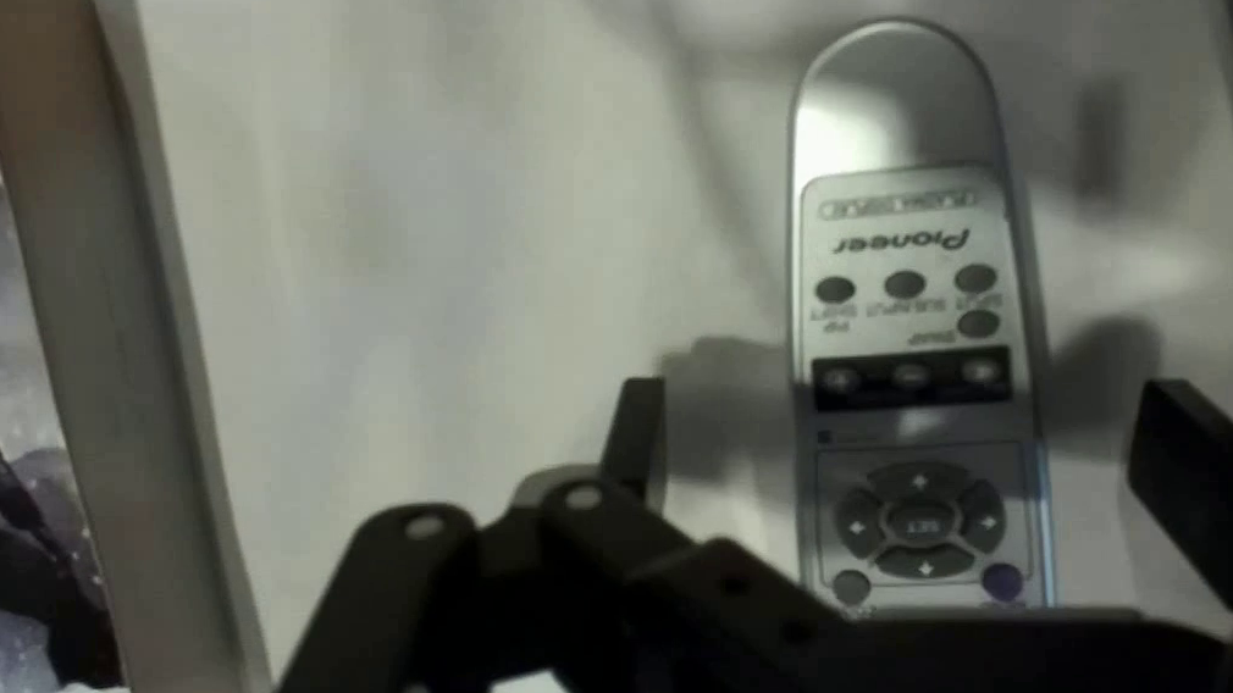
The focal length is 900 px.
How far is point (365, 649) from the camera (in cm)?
8.9
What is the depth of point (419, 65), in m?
0.176
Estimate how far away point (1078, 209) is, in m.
0.168
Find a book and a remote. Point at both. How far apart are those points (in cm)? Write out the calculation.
Book: pixel (93, 604), depth ≈ 17.7 cm
Remote: pixel (923, 525), depth ≈ 16.5 cm
Offset in the image plane ≈ 16.2 cm
Depth offset = 17.7 - 16.5 = 1.2 cm
Straight-line distance = sqrt(offset in the image plane^2 + depth offset^2) = sqrt(16.2^2 + 1.2^2) = 16.2 cm
